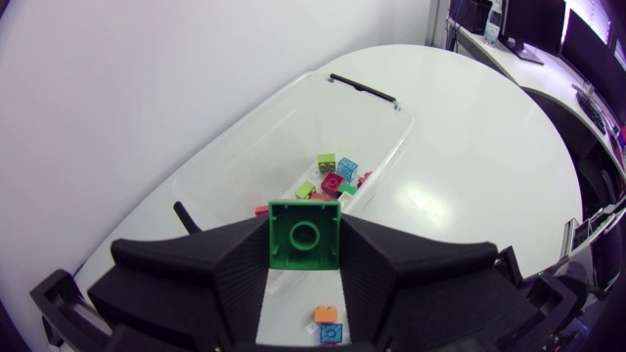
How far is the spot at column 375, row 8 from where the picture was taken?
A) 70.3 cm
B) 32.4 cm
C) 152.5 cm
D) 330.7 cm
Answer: A) 70.3 cm
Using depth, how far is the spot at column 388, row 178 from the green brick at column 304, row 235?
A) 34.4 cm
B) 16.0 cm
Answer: A) 34.4 cm
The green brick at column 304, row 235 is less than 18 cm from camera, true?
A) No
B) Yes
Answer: B) Yes
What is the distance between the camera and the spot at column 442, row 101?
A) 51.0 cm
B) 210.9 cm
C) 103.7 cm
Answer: A) 51.0 cm
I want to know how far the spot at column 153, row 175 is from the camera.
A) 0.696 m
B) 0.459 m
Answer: B) 0.459 m
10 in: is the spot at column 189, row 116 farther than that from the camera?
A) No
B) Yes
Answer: B) Yes
